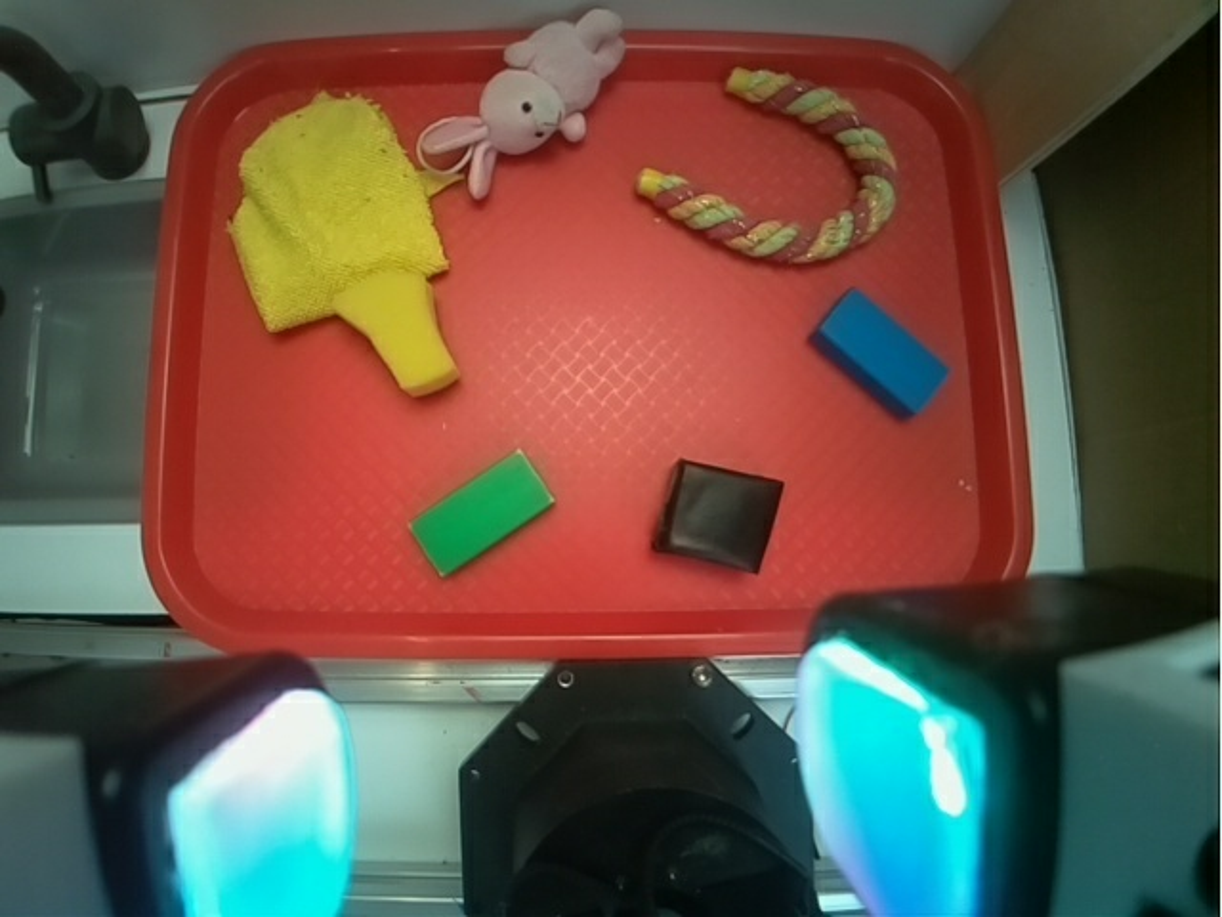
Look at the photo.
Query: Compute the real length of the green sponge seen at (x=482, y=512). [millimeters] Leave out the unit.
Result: 60
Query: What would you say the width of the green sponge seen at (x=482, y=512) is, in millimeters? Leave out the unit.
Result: 29
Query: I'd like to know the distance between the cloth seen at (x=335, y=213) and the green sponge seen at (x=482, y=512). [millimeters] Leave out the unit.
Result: 151
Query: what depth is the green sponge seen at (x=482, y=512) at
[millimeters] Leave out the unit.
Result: 279
